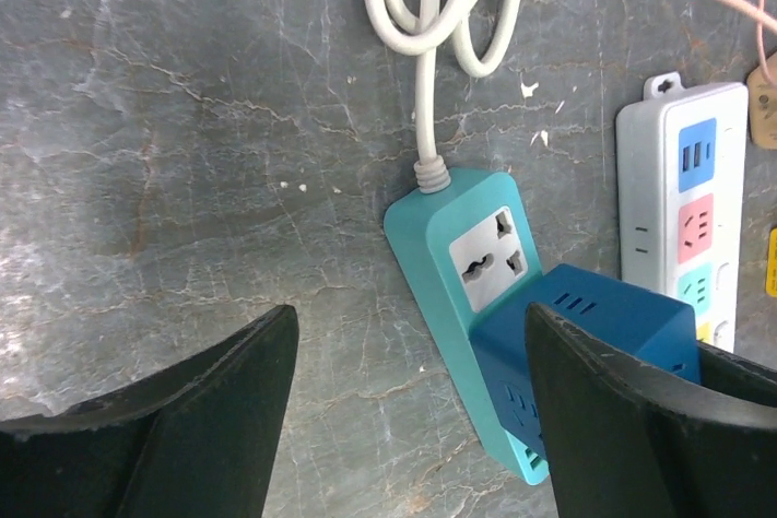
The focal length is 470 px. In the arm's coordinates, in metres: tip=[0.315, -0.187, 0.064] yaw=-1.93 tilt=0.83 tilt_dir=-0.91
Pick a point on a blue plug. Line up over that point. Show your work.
Blue plug: pixel (600, 322)
Where the gripper would land: (343, 279)
Offset right in the picture ~ 0.067 m
Offset up in the picture ~ -0.009 m
Picture right, in the arm's axes = (cos(yaw), sin(yaw)) = (cos(-1.93), sin(-1.93)) = (-0.352, -0.936)
Picture up, in the arm's axes = (-sin(yaw), cos(yaw)) = (0.936, -0.352)
Move = offset right * picture right + offset up * picture up = 0.067 * (-0.352, -0.936) + (-0.009) * (0.936, -0.352) = (-0.032, -0.060) m
Goal = tip + move = (0.315, -0.187) + (-0.032, -0.060) = (0.283, -0.247) m
Distance to move = sqrt((-0.032)**2 + (-0.060)**2) = 0.068 m
Lined up before moving (within 0.02 m)? 0.068 >= 0.02, so no
